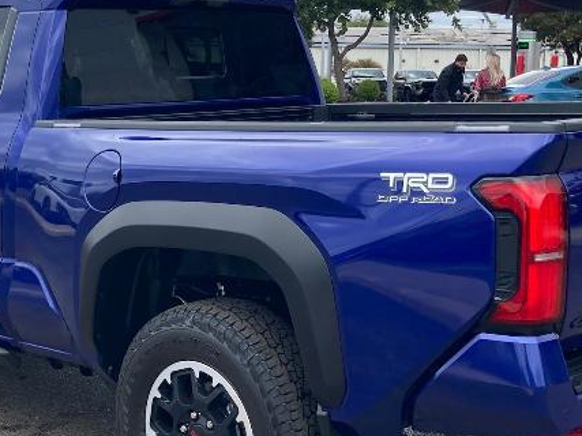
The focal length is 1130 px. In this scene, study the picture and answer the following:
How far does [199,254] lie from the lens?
375cm

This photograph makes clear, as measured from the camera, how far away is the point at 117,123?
3.83 meters

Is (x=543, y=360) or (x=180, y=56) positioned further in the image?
(x=180, y=56)

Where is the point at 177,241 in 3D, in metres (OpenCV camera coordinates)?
(-0.36, 0.08, 3.55)

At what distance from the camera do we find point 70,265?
391 centimetres

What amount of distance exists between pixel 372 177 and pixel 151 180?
85cm

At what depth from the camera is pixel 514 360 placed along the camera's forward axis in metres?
2.97

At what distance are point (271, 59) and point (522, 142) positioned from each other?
2369 millimetres

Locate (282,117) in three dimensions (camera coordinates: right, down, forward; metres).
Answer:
(-0.04, -0.45, 5.07)

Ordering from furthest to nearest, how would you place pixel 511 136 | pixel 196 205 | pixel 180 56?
pixel 180 56, pixel 196 205, pixel 511 136

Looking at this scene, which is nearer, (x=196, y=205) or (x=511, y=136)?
(x=511, y=136)

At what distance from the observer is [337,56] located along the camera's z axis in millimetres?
34828

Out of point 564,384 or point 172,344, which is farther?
point 172,344

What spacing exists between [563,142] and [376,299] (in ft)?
2.20

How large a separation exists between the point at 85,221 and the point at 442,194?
1385 millimetres

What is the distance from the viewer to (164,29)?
4.64 meters

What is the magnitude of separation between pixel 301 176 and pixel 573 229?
0.78 meters

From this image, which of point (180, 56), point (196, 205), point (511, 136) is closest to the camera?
point (511, 136)

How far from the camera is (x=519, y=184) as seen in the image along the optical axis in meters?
2.91

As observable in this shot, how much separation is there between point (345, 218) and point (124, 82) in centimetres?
162

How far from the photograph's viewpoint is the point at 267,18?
16.7ft

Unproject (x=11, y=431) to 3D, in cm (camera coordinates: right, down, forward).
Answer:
(-123, 94, 494)

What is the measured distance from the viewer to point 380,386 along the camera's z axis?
10.6ft
